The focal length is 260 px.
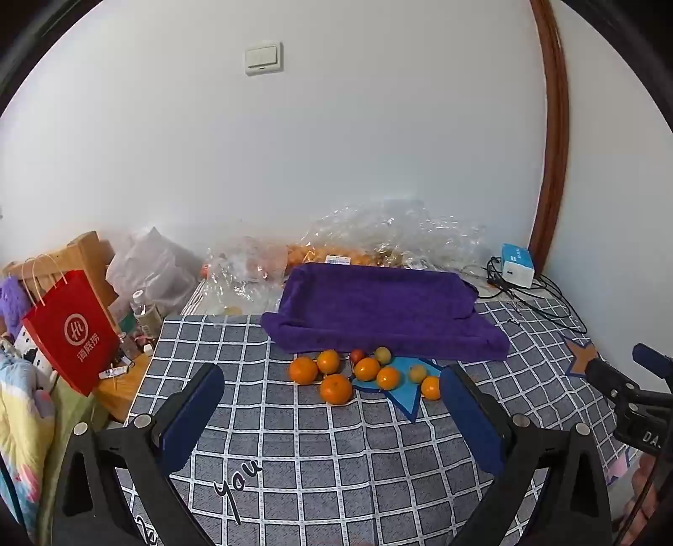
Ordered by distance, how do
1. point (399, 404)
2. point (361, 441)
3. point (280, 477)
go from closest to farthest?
point (280, 477), point (361, 441), point (399, 404)

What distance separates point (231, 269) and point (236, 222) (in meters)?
0.195

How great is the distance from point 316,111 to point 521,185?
60.0cm

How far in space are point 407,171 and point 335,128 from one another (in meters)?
0.200

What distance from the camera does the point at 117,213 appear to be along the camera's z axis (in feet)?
1.906

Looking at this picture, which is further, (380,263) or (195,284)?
(195,284)

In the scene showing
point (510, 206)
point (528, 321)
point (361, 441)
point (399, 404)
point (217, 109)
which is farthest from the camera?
point (510, 206)

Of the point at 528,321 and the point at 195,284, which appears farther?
the point at 195,284

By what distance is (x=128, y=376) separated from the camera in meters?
0.503

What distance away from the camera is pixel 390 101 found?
468 mm

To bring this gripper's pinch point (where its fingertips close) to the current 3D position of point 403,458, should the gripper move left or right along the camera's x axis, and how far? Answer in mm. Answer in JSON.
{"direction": "right", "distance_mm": 81}

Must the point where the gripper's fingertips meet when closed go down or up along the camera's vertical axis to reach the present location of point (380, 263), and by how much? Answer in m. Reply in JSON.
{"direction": "up", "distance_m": 0.099}

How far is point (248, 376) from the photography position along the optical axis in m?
0.347

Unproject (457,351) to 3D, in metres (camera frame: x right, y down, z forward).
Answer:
(0.194, 0.093, 0.360)

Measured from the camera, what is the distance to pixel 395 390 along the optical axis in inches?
12.98

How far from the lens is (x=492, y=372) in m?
0.337

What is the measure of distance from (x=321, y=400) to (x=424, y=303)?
0.279 meters

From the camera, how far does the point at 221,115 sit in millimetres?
473

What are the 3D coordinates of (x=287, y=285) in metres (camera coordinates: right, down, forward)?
(-0.083, -0.011, 0.473)

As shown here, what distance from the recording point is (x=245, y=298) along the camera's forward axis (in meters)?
0.479

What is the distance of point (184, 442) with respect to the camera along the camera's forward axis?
0.066 metres

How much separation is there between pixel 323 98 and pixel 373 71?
13.8 centimetres

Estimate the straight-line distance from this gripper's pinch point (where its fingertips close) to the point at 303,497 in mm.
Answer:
202

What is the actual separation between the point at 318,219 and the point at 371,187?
15.5 centimetres

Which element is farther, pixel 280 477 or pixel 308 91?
pixel 308 91

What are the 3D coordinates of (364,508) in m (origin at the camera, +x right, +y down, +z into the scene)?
(0.033, 0.225, 0.197)

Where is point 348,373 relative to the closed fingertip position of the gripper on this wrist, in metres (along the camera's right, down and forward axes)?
(0.024, 0.082, 0.225)
